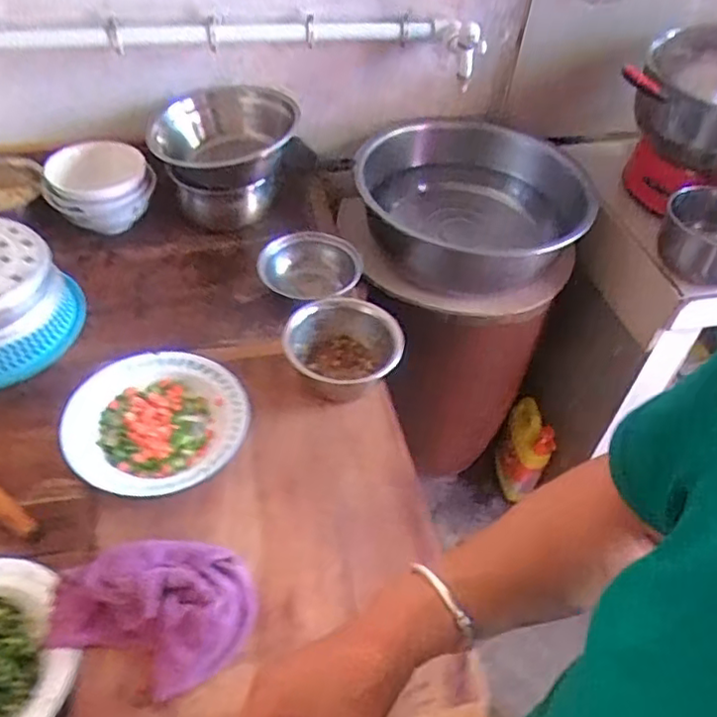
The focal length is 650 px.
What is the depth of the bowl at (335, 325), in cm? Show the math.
Edge pixels: (281, 342), (404, 342)
True span ≈ 14.9 cm
Span in the image = 404 - 281 = 123 px
Distance = focal length * true span / span in the image = 650 * 14.9 / 123 = 78.7 cm
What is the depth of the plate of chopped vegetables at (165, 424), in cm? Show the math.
Edge pixels: (59, 424), (250, 424)
True span ≈ 21.3 cm
Span in the image = 250 - 59 = 191 px
Distance = focal length * true span / span in the image = 650 * 21.3 / 191 = 72.5 cm
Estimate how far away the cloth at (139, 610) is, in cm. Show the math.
Edge pixels: (49, 618), (256, 618)
True span ≈ 19.1 cm
Span in the image = 256 - 49 = 207 px
Distance = focal length * true span / span in the image = 650 * 19.1 / 207 = 60.0 cm
